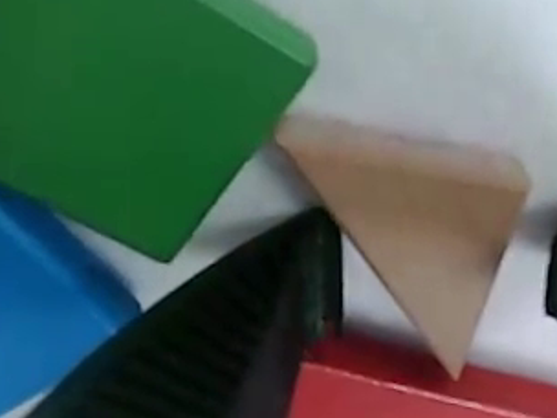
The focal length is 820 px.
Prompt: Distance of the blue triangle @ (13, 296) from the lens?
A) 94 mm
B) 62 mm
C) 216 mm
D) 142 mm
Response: D) 142 mm

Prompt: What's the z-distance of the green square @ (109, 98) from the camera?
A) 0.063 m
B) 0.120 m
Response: B) 0.120 m

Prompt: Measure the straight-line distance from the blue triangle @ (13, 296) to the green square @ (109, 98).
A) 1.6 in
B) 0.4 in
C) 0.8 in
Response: A) 1.6 in

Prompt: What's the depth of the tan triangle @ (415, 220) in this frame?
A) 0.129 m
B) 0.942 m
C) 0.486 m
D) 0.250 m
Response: A) 0.129 m

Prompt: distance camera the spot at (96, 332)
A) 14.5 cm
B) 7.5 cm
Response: A) 14.5 cm

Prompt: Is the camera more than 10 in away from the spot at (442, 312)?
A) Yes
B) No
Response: B) No

